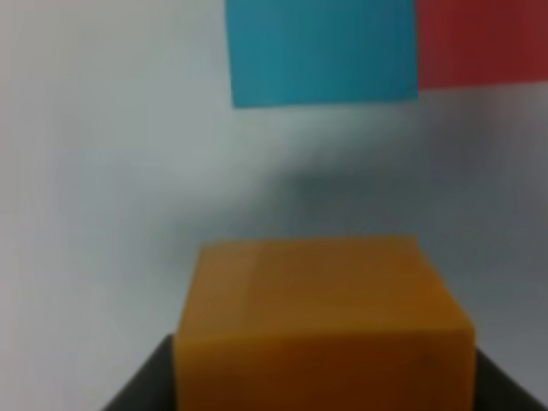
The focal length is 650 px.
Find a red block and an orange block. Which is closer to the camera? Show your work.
Red block: at (516, 12), depth ≈ 17.1 cm
Orange block: at (325, 347), depth ≈ 10.4 cm
Depths: 10.4 < 17.1
Closer: orange block
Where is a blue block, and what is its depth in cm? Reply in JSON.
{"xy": [319, 17], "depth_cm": 17.6}
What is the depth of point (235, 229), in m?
0.190
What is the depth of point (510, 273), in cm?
18.1
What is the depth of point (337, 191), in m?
0.184
